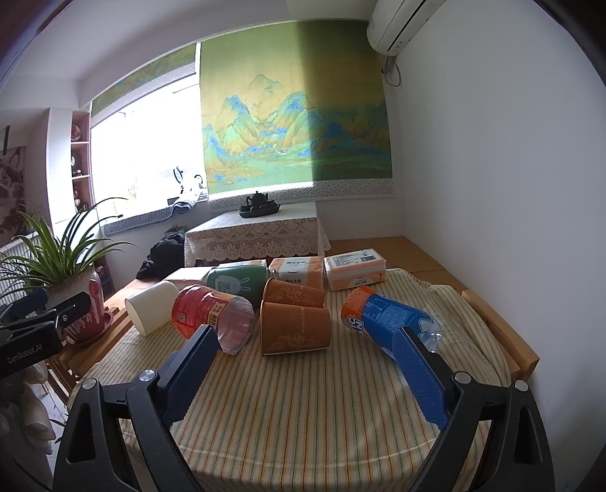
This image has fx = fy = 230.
The red-labelled bottle at <211, 316> and the green bottle at <236, 282>: which is further from the camera?
the green bottle
Calculate the distance from the red-labelled bottle at <211, 316> to the point at <399, 127>. Answer in millimeters.
1852 mm
which of the blue-and-orange bottle at <386, 321> and the point at <158, 195> does the camera see from farther away
the point at <158, 195>
Camera distance of the point at <345, 218>? Answer in millimeters.
1785 mm
Need the closer of the point at <399, 127> and the point at <133, 190> to the camera.
the point at <399, 127>
